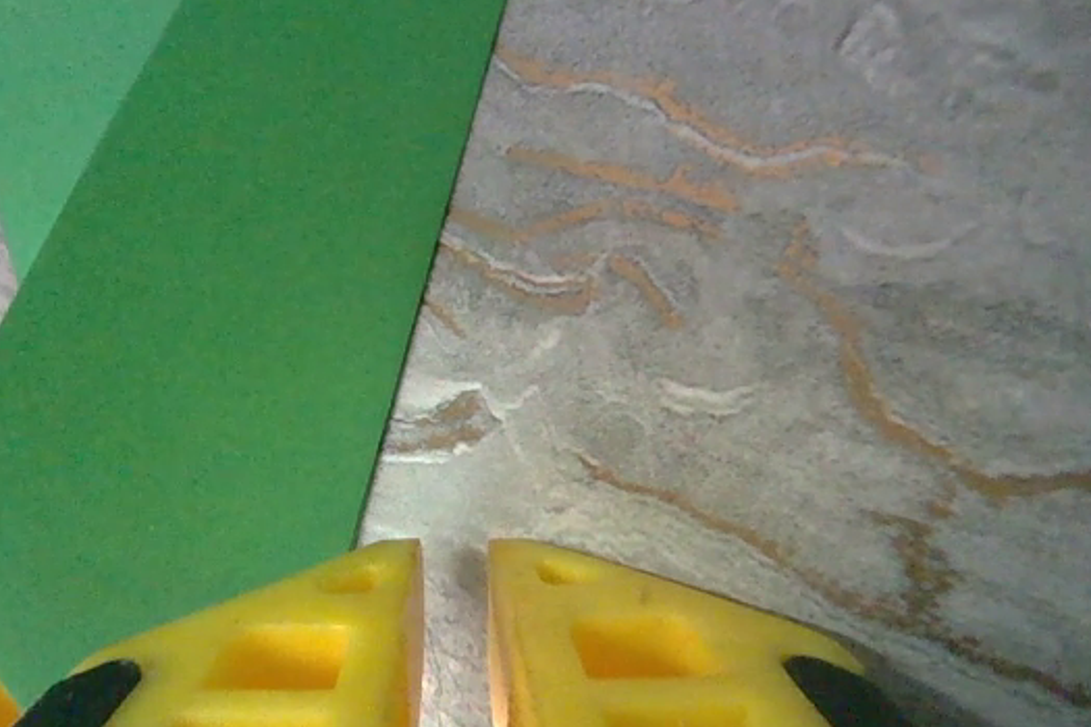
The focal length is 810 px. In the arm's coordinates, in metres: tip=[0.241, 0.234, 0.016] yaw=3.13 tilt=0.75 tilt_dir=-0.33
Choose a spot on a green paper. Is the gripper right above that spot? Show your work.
Green paper: pixel (154, 451)
Where the gripper would land: (476, 563)
Error right in the picture ≈ -0.049 m
Error up in the picture ≈ 0.004 m
Picture right, in the arm's axes = (cos(yaw), sin(yaw)) = (cos(3.13), sin(3.13)) = (-1.000, 0.012)
Picture up, in the arm's axes = (-sin(yaw), cos(yaw)) = (-0.012, -1.000)
Move = error right × picture right + error up × picture up = -0.049 × (-1.000, 0.012) + 0.004 × (-0.012, -1.000) = (0.049, -0.005) m
Goal = tip + move = (0.241, 0.234) + (0.049, -0.005) = (0.290, 0.229) m
Distance to move = √(0.049² + (-0.005)²) = 0.049 m
Lined up (within 0.02 m)? 0.049 ≥ 0.02, so no
